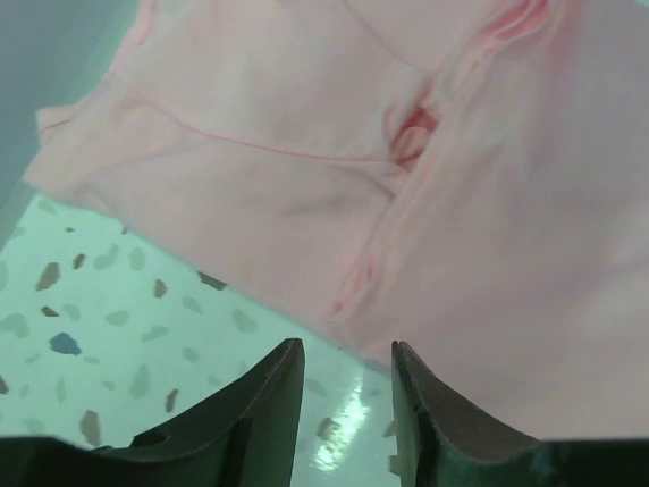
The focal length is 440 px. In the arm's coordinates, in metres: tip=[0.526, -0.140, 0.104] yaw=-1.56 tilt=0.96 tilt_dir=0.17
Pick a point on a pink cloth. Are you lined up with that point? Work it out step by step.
Pink cloth: pixel (480, 182)
Where the gripper would land if it went straight down: (390, 339)
Gap right in the image ≈ 0.048 m
Gap up in the image ≈ 0.084 m
Image right, in the arm's axes = (cos(yaw), sin(yaw)) = (cos(-1.56), sin(-1.56)) = (0.011, -1.000)
Image up, in the arm's axes = (-sin(yaw), cos(yaw)) = (1.000, 0.011)
Move = gap right * image right + gap up * image up = 0.048 * (0.011, -1.000) + 0.084 * (1.000, 0.011) = (0.085, -0.047) m
Target = tip + move = (0.526, -0.140) + (0.085, -0.047) = (0.611, -0.187) m
Distance to move = sqrt(0.085^2 + (-0.047)^2) = 0.097 m
Lined up (within 0.02 m)? 0.097 >= 0.02, so no
